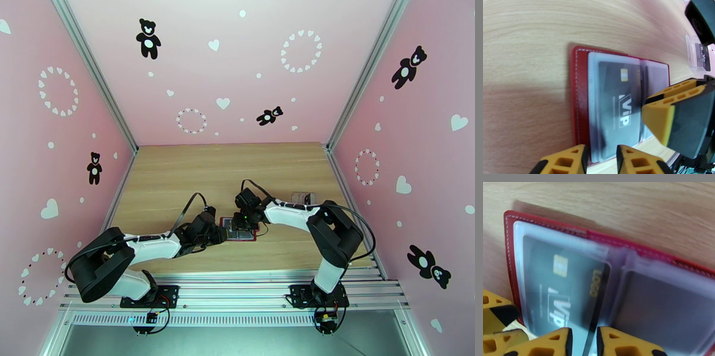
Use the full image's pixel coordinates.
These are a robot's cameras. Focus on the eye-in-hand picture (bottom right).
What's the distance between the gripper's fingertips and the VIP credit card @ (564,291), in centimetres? I estimate 2.8 centimetres.
